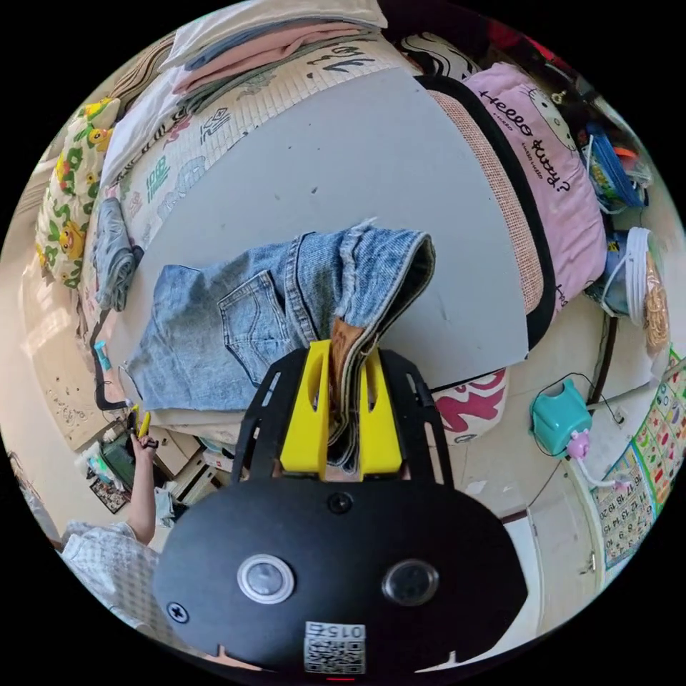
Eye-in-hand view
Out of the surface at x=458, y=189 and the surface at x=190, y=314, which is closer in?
the surface at x=458, y=189
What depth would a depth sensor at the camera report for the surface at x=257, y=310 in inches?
around 8.4 inches
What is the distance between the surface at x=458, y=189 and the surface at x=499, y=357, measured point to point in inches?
around 7.4 inches
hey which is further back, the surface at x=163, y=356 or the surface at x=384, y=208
the surface at x=163, y=356
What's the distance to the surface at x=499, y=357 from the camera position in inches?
around 7.6 inches
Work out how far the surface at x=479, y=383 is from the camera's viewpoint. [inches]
around 8.5 inches
